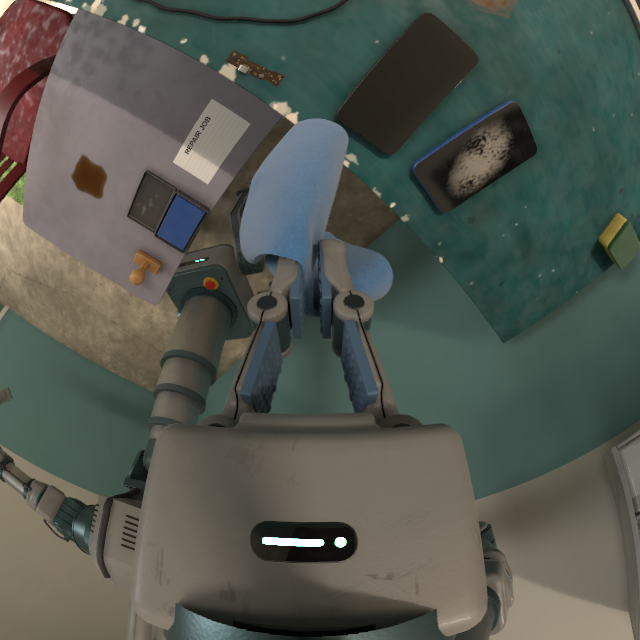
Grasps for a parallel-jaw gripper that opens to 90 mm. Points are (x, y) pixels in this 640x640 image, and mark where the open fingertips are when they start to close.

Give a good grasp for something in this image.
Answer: [[457, 122], [493, 186]]

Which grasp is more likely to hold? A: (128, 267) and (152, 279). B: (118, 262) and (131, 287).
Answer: A

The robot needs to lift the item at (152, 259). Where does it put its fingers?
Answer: [[127, 263], [154, 281]]

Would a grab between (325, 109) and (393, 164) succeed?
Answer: No

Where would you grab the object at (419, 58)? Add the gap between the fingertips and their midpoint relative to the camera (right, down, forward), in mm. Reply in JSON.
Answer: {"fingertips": [[369, 53], [441, 111]], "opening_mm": 90, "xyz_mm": [83, -224, 193]}

